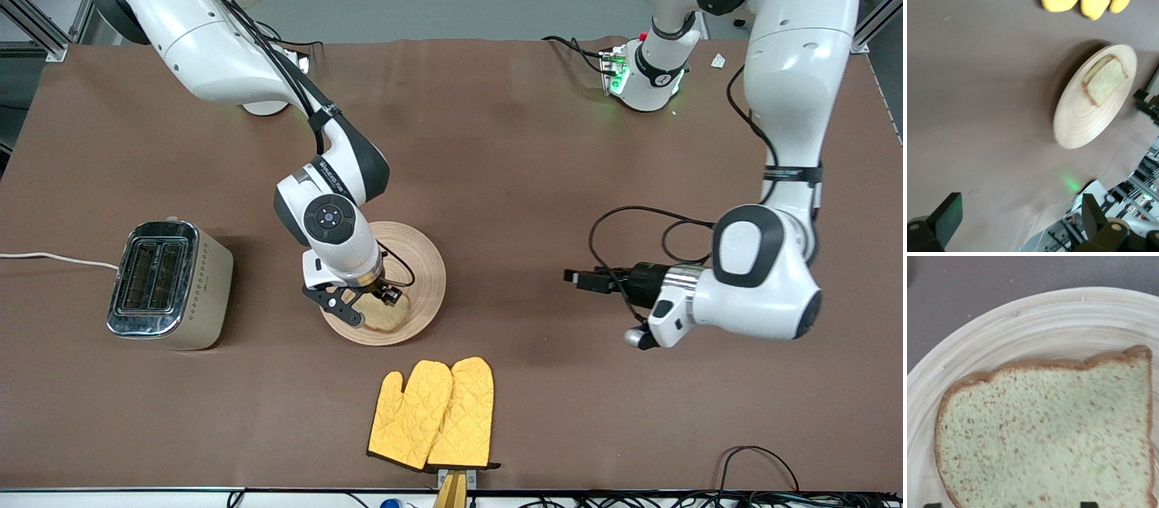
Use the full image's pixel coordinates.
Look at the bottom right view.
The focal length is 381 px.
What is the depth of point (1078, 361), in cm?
25.7
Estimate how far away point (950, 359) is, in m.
0.252
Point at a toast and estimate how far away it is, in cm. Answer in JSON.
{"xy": [1048, 449], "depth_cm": 25.7}
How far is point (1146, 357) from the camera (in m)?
0.246
